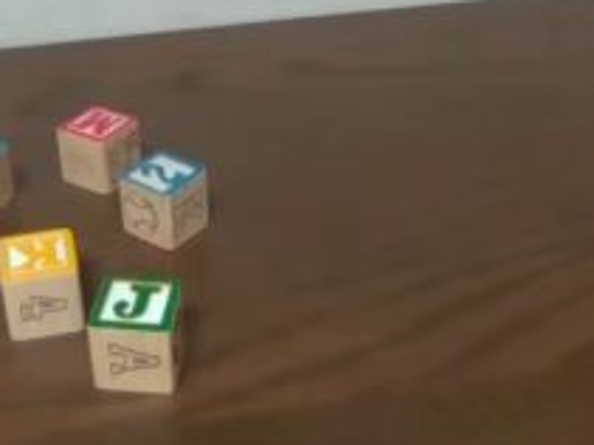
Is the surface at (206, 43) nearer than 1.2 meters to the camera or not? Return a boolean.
true

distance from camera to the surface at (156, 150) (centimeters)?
I'd estimate 47.9 centimeters.

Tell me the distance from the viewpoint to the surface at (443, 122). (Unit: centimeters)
The depth is 50.5 centimeters.

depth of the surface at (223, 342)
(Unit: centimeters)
I'd estimate 35.7 centimeters.

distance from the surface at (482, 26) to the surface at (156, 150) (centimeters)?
~25.3 centimeters

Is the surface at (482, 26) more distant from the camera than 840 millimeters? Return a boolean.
false

